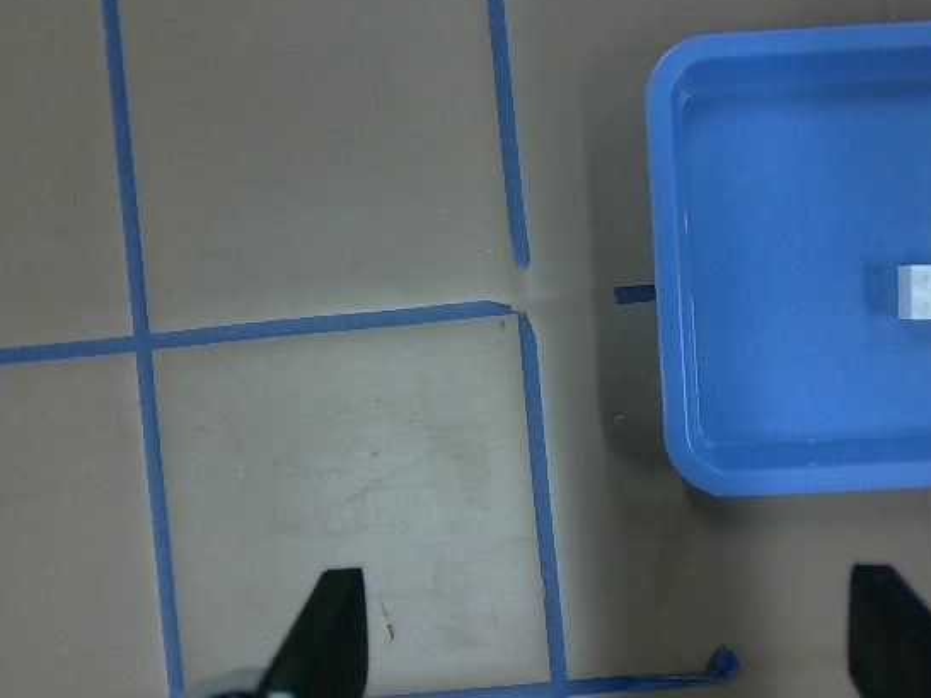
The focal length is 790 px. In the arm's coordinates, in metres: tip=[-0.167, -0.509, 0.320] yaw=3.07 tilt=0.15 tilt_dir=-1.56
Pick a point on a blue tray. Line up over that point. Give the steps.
Blue tray: pixel (827, 159)
Where the gripper would land: (582, 401)
Offset right in the image ~ 0.152 m
Offset up in the image ~ 0.145 m
Image right, in the arm's axes = (cos(yaw), sin(yaw)) = (cos(3.07), sin(3.07)) = (-0.997, 0.072)
Image up, in the arm's axes = (-sin(yaw), cos(yaw)) = (-0.072, -0.997)
Move = offset right * image right + offset up * image up = 0.152 * (-0.997, 0.072) + 0.145 * (-0.072, -0.997) = (-0.162, -0.134) m
Goal = tip + move = (-0.167, -0.509) + (-0.162, -0.134) = (-0.329, -0.643) m
Length of the move = sqrt((-0.162)**2 + (-0.134)**2) = 0.210 m
Lined up to begin with (within 0.02 m)? 0.210 >= 0.02, so no
